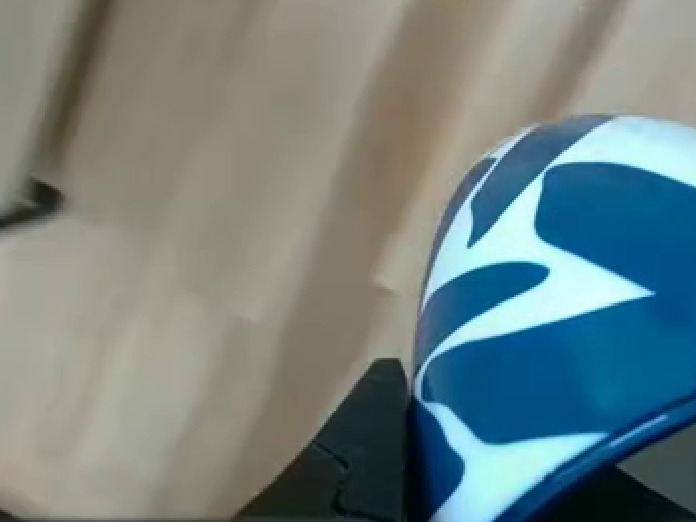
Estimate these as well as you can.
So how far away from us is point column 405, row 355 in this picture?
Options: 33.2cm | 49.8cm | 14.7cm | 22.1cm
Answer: 33.2cm
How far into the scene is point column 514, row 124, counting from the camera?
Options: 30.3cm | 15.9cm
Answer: 30.3cm
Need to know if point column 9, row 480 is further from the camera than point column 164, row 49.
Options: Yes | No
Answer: Yes
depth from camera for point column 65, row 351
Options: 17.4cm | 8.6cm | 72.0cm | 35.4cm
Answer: 35.4cm
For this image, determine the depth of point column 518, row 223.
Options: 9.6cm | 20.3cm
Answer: 9.6cm
